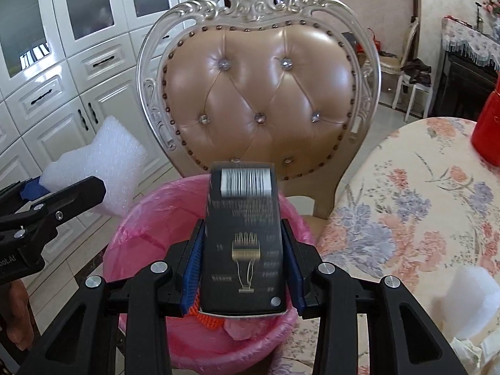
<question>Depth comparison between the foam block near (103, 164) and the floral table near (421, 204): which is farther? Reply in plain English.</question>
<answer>Between the foam block near (103, 164) and the floral table near (421, 204), the object deeper in the scene is the floral table.</answer>
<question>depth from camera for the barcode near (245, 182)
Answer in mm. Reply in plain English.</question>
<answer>The camera is separated from the barcode near (245, 182) by 121 millimetres.</answer>
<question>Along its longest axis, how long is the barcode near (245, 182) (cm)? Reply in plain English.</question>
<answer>Tip to tip, the barcode near (245, 182) measures about 2.7 centimetres.</answer>
